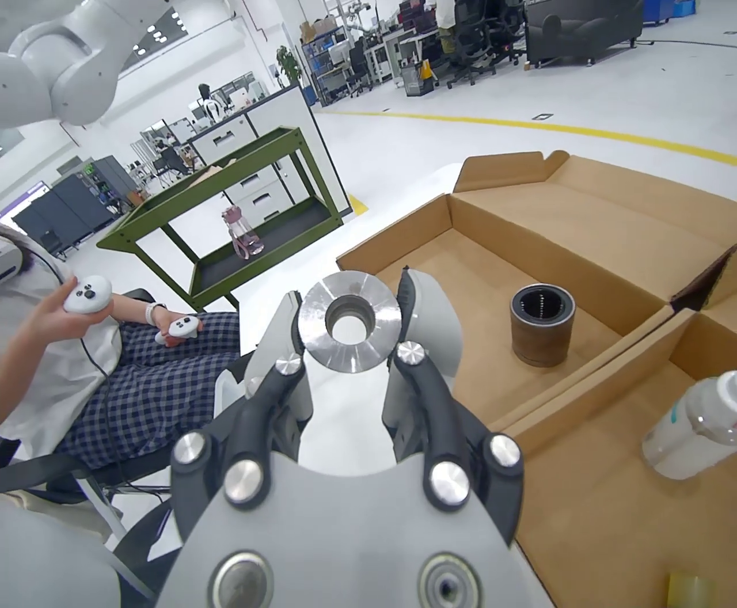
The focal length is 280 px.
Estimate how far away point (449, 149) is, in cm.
221.1
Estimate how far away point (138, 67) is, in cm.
475.8
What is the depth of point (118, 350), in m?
0.64
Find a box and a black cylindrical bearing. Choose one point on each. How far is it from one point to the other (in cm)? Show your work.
Box: pixel (635, 243), depth ≈ 26.6 cm
Black cylindrical bearing: pixel (543, 309), depth ≈ 26.3 cm
Gap across the image ≈ 12.9 cm
Depth gap = 26.6 - 26.3 = 0.3 cm
Total distance = sqrt(gap across the image^2 + depth gap^2) = sqrt(12.9^2 + 0.3^2) = 12.9 cm
